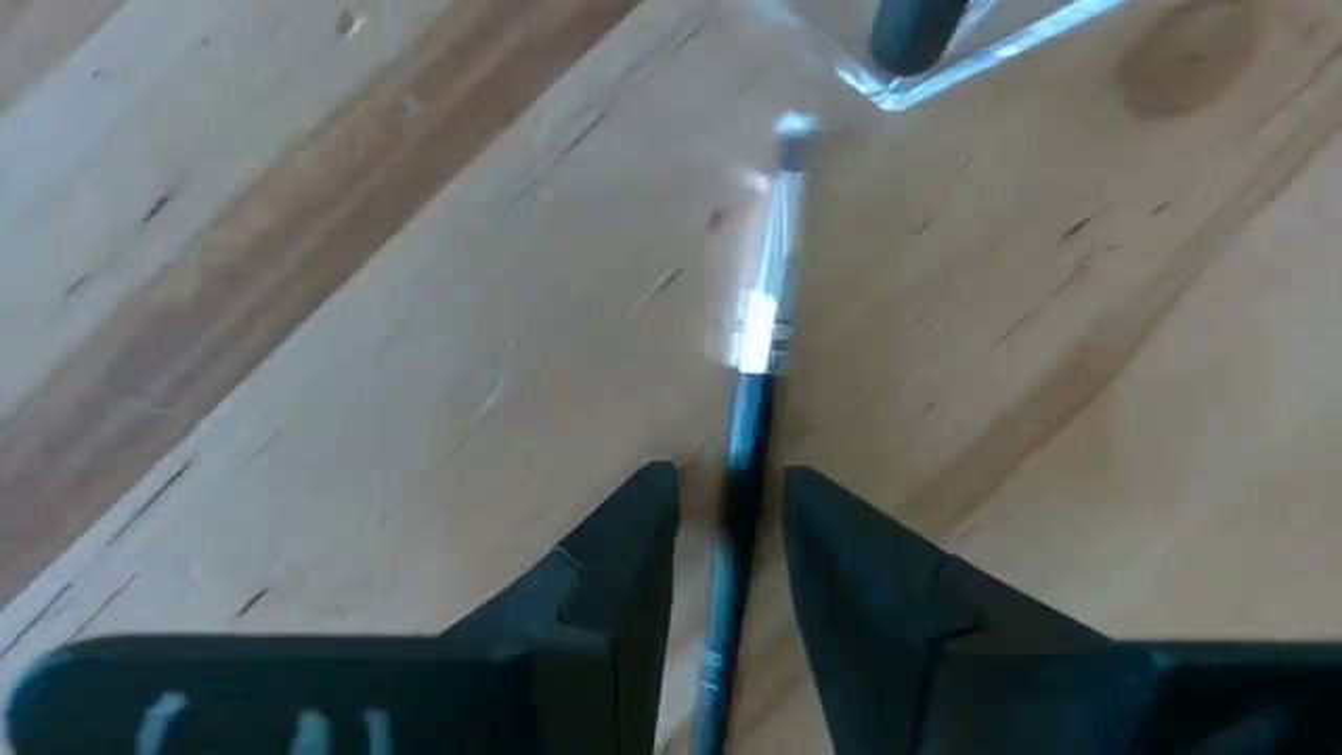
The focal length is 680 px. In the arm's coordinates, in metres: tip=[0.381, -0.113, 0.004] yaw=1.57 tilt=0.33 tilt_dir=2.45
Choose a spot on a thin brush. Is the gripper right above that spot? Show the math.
Thin brush: pixel (739, 454)
Where the gripper would land: (739, 504)
Error right in the picture ≈ -0.002 m
Error up in the picture ≈ 0.010 m
Picture right, in the arm's axes = (cos(yaw), sin(yaw)) = (cos(1.57), sin(1.57)) = (0.001, 1.000)
Picture up, in the arm's axes = (-sin(yaw), cos(yaw)) = (-1.000, 0.001)
Move = error right × picture right + error up × picture up = -0.002 × (0.001, 1.000) + 0.010 × (-1.000, 0.001) = (-0.010, -0.002) m
New position = tip + move = (0.381, -0.113) + (-0.010, -0.002) = (0.371, -0.115) m
Length of the move = √((-0.010)² + (-0.002)²) = 0.010 m
Lined up (within 0.02 m)? 0.010 < 0.02, so yes
